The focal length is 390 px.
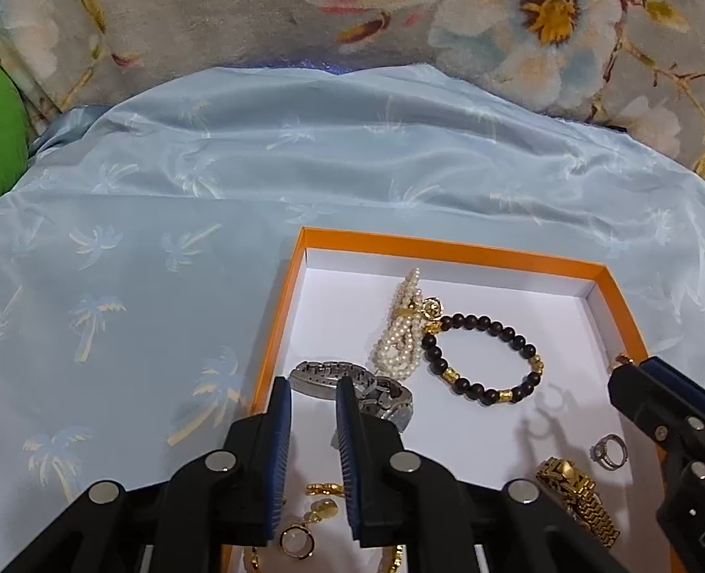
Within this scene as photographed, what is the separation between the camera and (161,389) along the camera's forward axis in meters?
0.172

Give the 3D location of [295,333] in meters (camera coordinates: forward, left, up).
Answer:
(0.205, 0.030, -0.025)

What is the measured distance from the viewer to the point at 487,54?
33.7cm

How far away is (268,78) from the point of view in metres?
0.305

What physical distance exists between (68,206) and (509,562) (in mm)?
363

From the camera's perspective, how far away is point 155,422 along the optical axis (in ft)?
0.522

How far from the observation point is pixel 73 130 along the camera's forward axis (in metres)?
0.358

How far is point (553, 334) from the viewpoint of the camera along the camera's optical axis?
0.717 ft

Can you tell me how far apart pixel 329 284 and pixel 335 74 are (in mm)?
195

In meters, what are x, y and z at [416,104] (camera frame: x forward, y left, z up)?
(0.300, -0.057, 0.154)

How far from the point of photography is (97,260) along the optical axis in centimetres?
23.2

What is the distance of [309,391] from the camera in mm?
178

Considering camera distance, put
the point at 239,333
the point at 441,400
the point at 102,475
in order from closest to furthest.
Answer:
1. the point at 102,475
2. the point at 441,400
3. the point at 239,333

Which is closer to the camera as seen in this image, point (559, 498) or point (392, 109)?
point (559, 498)

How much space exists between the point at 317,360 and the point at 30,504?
16.8cm

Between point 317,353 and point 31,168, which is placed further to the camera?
point 31,168

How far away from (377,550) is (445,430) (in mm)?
66

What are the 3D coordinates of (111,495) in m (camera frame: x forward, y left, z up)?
(0.057, 0.046, -0.042)

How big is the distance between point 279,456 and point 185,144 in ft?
1.039

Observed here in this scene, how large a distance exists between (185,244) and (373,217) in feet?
0.458

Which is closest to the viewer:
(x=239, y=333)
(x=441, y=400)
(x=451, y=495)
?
(x=451, y=495)

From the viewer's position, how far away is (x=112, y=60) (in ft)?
1.041

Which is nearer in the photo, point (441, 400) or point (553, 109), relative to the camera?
point (441, 400)
